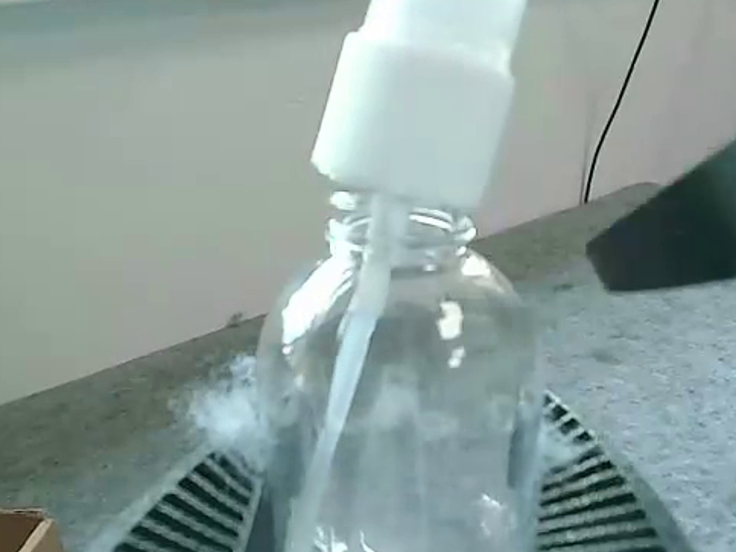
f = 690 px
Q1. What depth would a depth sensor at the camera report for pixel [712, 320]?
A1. 46.1 cm

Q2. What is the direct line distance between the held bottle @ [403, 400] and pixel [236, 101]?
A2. 41.5 cm

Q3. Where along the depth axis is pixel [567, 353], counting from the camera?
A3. 43.8 cm

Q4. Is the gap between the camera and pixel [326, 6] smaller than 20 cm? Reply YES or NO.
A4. NO

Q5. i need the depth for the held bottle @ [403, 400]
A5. 9.8 cm

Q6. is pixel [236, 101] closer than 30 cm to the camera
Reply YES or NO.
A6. NO

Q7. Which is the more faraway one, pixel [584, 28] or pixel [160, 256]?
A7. Pixel [584, 28]

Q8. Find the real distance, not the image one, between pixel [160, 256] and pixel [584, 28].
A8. 43.3 cm

